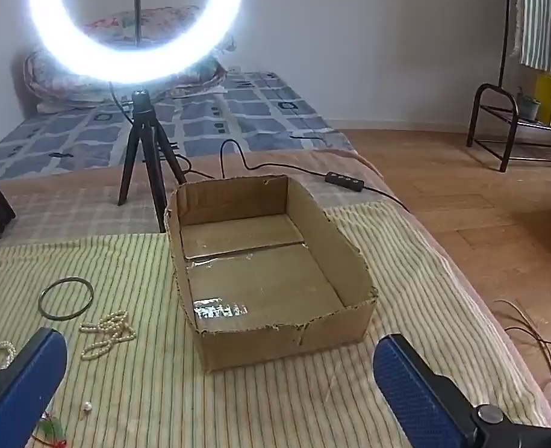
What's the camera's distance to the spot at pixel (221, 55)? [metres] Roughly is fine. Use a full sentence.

The distance between the camera and the spot at pixel (221, 55) comes out to 1.18 m.

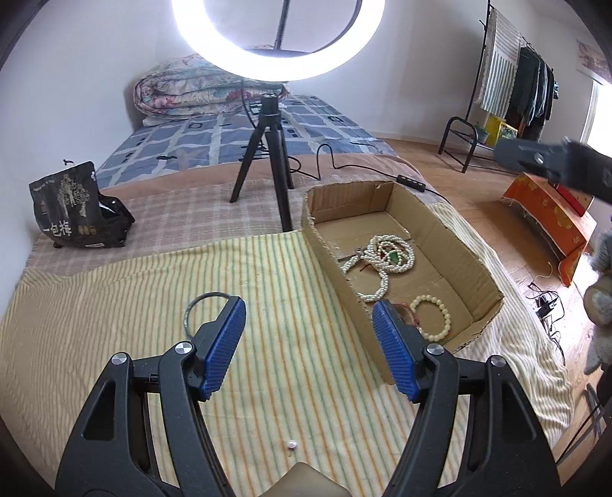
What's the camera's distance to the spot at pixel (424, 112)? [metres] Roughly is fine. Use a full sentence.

The distance between the camera and the spot at pixel (424, 112) comes out to 1.60 m.

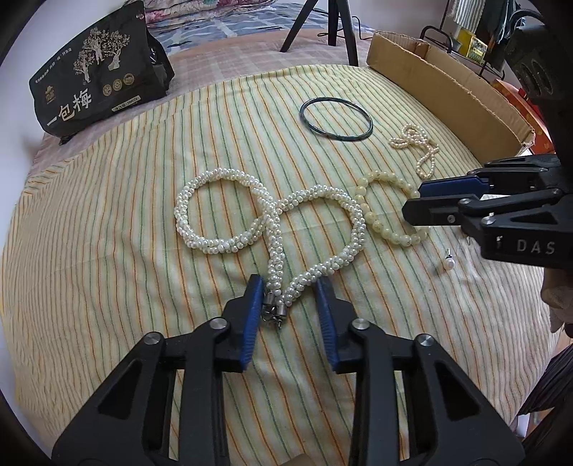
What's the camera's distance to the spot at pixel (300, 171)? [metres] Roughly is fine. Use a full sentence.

The distance between the camera and the spot at pixel (300, 171) comes out to 0.15 m.

